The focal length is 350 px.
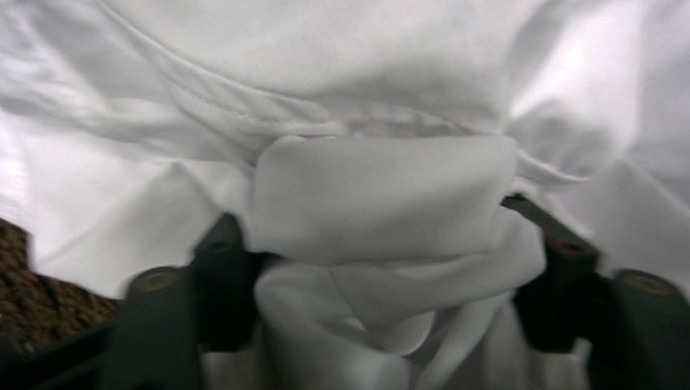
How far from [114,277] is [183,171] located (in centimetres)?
3.4

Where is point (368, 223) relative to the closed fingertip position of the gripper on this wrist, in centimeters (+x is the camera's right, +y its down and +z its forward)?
(-0.5, -0.2, -4.0)

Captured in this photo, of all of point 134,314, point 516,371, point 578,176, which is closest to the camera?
point 134,314

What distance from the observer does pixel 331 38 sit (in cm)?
8.0

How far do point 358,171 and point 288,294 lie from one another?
31 millimetres

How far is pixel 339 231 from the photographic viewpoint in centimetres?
7.4

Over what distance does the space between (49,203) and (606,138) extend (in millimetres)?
155

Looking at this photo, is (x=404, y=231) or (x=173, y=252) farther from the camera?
(x=173, y=252)

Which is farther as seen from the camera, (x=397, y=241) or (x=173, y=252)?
(x=173, y=252)

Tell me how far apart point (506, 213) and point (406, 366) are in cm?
4.1

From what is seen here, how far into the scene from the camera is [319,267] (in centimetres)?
7.9

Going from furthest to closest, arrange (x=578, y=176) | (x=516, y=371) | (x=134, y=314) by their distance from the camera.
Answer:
(x=578, y=176) > (x=516, y=371) > (x=134, y=314)

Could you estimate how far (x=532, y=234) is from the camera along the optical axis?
0.07 m

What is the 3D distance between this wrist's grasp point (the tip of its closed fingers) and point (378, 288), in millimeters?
41

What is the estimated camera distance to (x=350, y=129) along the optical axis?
0.289 ft

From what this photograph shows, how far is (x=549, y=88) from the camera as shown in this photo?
10.8 cm

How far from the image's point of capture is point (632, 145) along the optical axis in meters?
0.10

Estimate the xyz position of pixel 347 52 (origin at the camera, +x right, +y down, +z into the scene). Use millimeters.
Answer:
(0, -33, 80)

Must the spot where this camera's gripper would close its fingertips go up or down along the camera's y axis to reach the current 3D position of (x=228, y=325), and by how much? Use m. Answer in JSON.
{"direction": "down", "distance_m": 0.021}

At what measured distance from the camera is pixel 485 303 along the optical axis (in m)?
0.08

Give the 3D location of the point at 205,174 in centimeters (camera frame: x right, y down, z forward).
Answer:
(-3.7, -0.6, 9.5)

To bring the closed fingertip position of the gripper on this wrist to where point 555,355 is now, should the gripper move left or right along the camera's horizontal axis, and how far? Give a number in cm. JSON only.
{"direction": "right", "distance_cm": 3.6}

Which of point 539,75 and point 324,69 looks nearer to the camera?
point 324,69

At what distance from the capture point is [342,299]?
0.08 m

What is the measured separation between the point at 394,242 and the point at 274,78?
0.05 m

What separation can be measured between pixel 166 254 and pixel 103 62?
5.1 cm

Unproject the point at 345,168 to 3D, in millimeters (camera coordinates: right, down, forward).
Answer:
(0, -6, 75)
